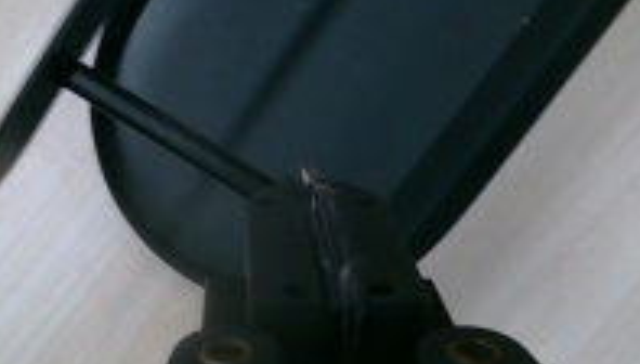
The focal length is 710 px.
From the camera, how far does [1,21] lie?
268 mm

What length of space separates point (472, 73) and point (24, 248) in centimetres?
19.8

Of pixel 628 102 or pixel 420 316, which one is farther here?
pixel 628 102

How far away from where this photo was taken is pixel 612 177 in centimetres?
31.1

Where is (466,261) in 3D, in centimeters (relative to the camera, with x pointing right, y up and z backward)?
(6.1, -3.4, -30.6)

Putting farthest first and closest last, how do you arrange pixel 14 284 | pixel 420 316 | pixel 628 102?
pixel 628 102
pixel 14 284
pixel 420 316

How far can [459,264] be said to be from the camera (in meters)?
0.31

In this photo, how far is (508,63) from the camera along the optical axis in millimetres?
299

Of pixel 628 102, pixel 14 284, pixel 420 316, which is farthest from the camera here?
pixel 628 102

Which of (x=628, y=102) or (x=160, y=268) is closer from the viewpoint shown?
(x=160, y=268)

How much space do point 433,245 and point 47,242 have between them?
161 millimetres

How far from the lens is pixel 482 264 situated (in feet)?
1.01

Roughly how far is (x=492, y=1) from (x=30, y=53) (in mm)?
186

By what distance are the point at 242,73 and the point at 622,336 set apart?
0.20m

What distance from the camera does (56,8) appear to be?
0.27m

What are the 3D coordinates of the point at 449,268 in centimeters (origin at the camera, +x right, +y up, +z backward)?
(5.4, -3.7, -30.5)

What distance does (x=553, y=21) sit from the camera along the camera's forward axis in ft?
0.98

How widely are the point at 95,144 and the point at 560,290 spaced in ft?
0.67

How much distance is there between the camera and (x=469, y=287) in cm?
30.7

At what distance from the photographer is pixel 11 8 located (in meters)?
0.27

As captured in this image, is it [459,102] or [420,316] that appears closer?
[420,316]

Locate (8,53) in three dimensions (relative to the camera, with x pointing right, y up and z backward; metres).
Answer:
(-0.124, 0.051, -0.270)

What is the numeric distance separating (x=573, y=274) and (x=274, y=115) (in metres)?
0.14
